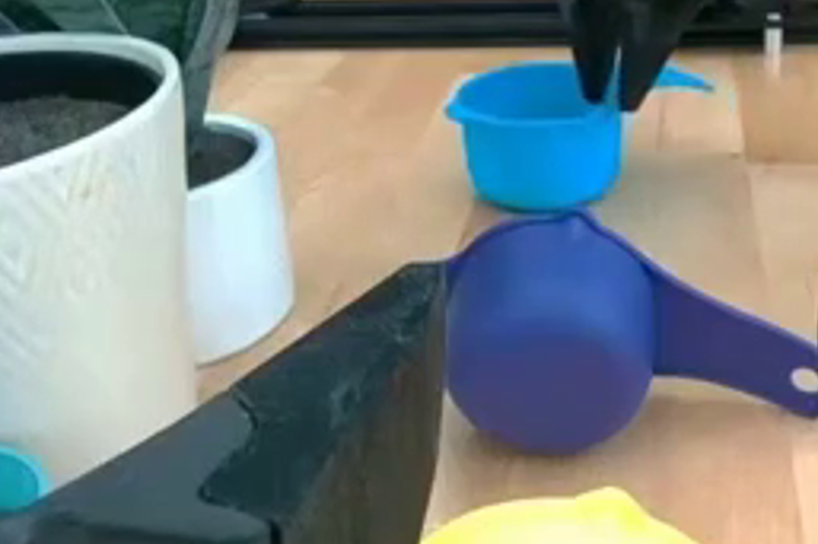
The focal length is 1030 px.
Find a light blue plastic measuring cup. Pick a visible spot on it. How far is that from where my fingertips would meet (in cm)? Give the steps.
Where the fingertips would meet: at (629, 303), depth ≈ 11.0 cm
Light blue plastic measuring cup: at (539, 135), depth ≈ 50.0 cm
Ahead = object depth - fingertip depth = 50.0 - 11.0 = 39.0 cm
Right of the fingertips ≈ -0.7 cm
Down from the fingertips ≈ -1.3 cm
Distance = √(ahead² + right² + down²) = √(39.0² + (-0.7)² + (-1.3)²) = 39.0 cm
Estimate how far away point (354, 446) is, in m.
0.07
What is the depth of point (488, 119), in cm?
50.2
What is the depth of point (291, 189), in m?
0.57
